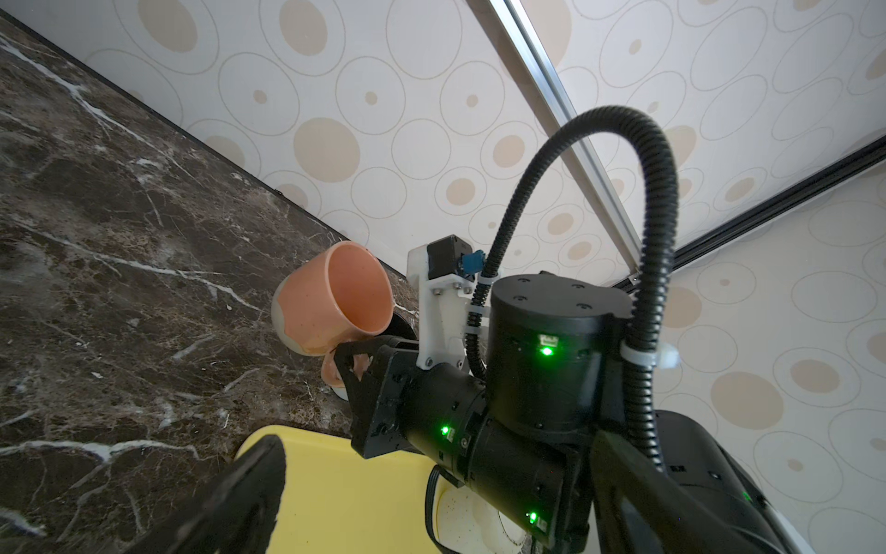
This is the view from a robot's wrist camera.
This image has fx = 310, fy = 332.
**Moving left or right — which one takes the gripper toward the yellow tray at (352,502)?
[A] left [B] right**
A

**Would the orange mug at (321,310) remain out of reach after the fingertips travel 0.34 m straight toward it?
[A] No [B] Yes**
A

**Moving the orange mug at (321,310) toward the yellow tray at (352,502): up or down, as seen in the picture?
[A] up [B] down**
B

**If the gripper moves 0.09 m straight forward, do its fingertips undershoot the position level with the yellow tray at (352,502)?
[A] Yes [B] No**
A

